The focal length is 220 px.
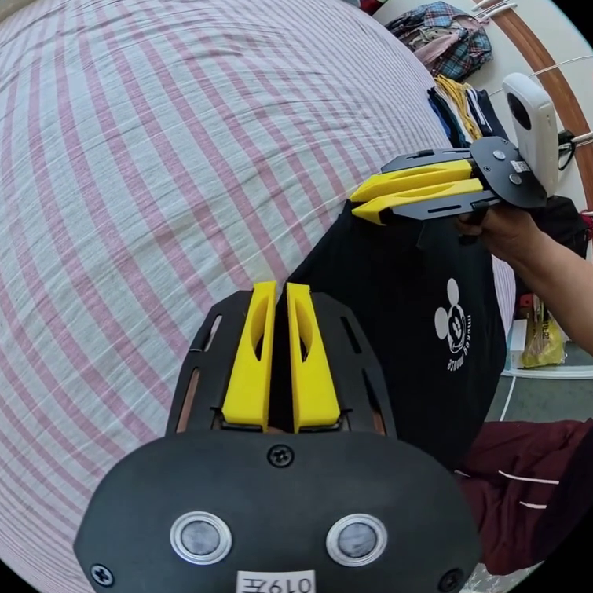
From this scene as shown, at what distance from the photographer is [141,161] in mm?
118

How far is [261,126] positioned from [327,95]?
0.413 feet

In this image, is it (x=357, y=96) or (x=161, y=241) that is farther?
(x=357, y=96)

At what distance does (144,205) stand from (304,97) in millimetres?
210

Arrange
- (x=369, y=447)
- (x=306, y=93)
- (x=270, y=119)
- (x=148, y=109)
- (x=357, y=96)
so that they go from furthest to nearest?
(x=357, y=96) → (x=306, y=93) → (x=270, y=119) → (x=148, y=109) → (x=369, y=447)

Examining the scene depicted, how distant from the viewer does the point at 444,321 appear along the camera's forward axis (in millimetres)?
283

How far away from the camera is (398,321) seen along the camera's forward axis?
240mm

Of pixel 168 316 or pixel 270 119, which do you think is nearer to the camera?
pixel 168 316

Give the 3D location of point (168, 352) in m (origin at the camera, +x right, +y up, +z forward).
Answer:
(-0.086, -0.039, 0.132)

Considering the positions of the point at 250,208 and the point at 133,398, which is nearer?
the point at 133,398

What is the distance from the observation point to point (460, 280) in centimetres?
32.4

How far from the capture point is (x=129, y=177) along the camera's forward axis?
4.50 inches

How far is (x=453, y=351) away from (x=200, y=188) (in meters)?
0.394

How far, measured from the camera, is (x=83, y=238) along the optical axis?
3.90 inches

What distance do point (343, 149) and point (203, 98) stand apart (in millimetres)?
153

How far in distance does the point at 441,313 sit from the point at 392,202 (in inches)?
7.66

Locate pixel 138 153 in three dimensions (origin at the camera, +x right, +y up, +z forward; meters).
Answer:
(-0.116, 0.107, 0.116)

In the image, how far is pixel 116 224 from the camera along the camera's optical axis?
0.112 metres

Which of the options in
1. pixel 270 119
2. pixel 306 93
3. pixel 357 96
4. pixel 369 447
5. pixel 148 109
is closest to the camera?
pixel 369 447

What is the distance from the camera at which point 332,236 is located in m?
0.193

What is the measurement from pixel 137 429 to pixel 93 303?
93mm

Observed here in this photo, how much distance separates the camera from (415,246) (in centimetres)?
25.4

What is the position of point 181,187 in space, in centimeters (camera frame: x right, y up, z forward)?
(-8.3, 7.9, 13.5)
